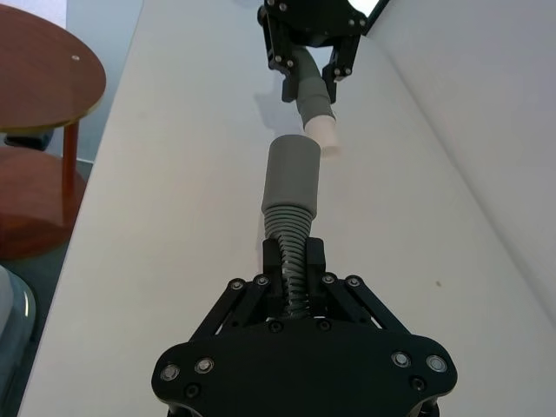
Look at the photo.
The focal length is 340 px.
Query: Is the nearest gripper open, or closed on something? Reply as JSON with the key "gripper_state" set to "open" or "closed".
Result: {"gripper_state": "closed"}
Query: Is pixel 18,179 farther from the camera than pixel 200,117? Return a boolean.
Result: True
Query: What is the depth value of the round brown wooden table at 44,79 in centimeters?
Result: 71.0 cm
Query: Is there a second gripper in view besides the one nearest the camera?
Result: Yes, another black gripper is visible at the top of the photo.
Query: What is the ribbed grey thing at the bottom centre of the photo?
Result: It looks like a flexible corrugated hose or pipe with a smooth grey end.
